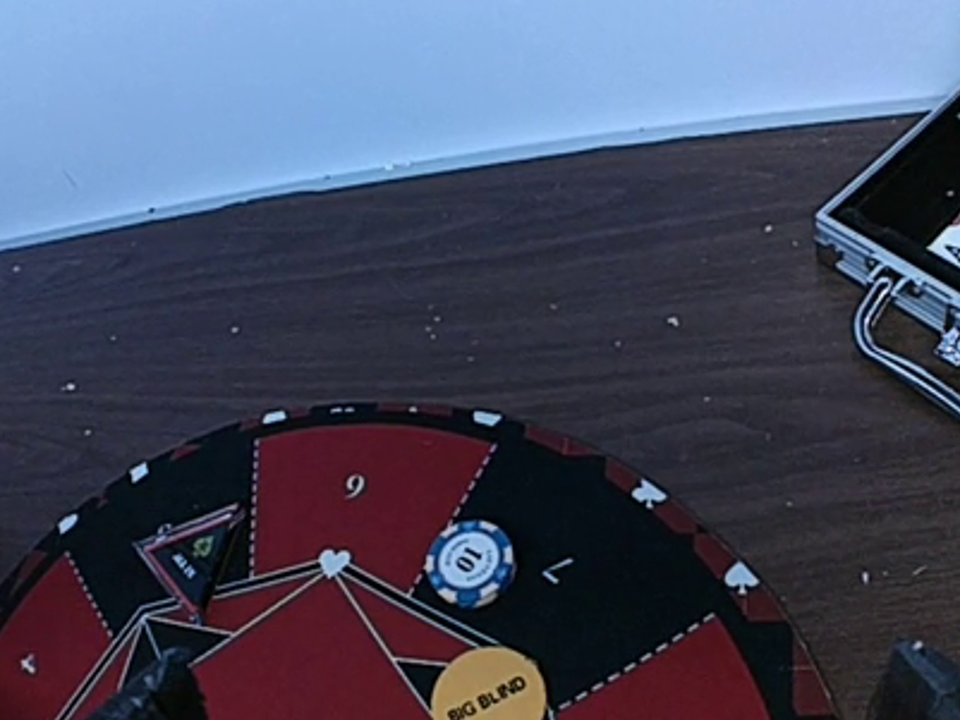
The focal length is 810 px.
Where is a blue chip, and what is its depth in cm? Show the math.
Position in the image: (470, 560)
Edge pixels: (439, 595), (502, 532)
Span in pixels = sqrt((502 - 439)**2 + (595 - 532)**2) = 89 px
True span ~ 4.0 cm
Depth = focal length * true span / span in pixels = 810 * 4.0 / 89 = 36.4 cm
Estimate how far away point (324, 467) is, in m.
0.409
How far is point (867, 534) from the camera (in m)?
0.319
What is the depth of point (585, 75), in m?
0.542
